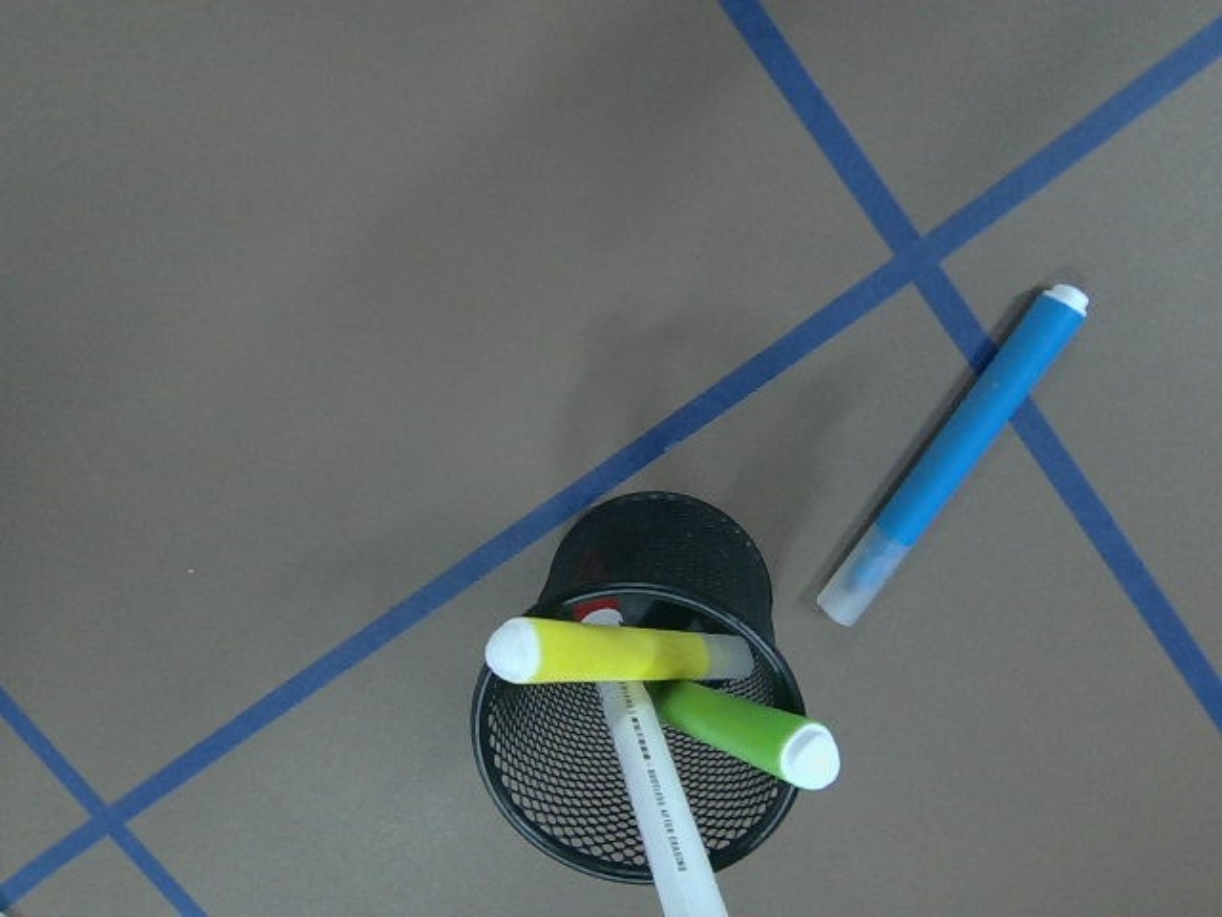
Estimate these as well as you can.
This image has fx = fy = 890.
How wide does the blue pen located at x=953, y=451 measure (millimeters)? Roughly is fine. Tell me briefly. It measures about 15 mm.
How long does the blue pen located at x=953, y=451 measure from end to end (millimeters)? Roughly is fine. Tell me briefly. That's around 133 mm.
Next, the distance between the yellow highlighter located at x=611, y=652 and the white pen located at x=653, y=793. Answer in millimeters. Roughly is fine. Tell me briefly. That's roughly 38 mm.
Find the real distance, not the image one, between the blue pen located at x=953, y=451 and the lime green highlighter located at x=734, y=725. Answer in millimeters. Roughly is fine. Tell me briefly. 126 mm
